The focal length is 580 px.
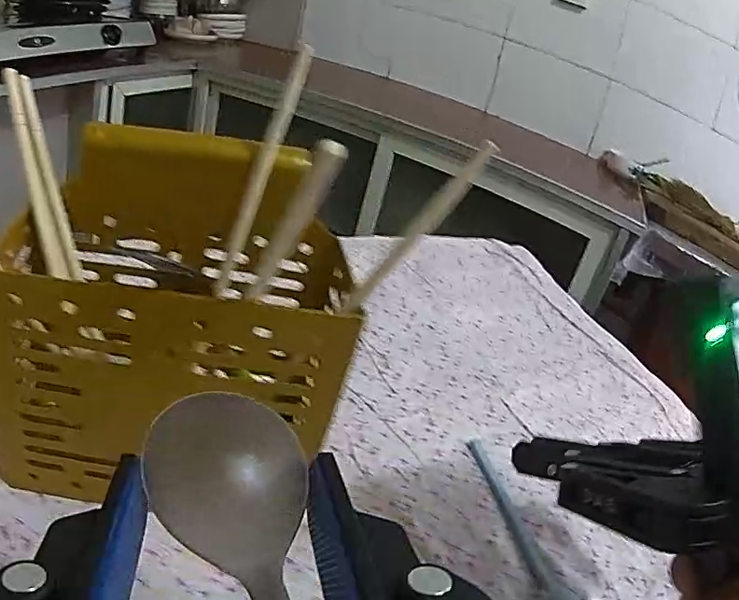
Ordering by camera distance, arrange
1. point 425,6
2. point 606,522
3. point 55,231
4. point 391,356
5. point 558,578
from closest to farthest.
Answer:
1. point 606,522
2. point 55,231
3. point 558,578
4. point 391,356
5. point 425,6

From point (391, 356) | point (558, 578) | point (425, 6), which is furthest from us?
point (425, 6)

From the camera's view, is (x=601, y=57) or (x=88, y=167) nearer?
(x=88, y=167)

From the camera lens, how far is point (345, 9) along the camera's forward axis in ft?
5.648

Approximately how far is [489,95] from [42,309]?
1671 mm

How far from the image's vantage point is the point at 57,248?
0.237m

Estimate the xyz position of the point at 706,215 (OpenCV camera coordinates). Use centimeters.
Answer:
(90.5, -22.5, 131.8)

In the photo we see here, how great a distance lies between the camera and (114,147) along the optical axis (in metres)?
0.240

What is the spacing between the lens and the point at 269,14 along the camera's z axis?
71.31 inches

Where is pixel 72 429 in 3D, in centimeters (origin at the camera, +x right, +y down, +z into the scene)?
(-12.9, 5.8, 22.5)

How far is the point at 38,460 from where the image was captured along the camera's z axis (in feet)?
0.758

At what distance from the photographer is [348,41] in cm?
176.3

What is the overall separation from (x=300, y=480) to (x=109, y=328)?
0.388ft

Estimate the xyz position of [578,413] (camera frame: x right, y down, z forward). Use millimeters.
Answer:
(175, 88, 444)

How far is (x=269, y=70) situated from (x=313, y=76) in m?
0.128

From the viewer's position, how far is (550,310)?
587 mm

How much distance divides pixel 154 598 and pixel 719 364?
0.254 metres

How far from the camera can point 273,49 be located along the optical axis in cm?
179.7

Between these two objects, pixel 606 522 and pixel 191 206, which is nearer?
pixel 606 522

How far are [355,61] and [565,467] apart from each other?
176.5 cm

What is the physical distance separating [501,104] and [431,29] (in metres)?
0.312

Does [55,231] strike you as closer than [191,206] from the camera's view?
Yes

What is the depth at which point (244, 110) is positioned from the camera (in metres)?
1.377
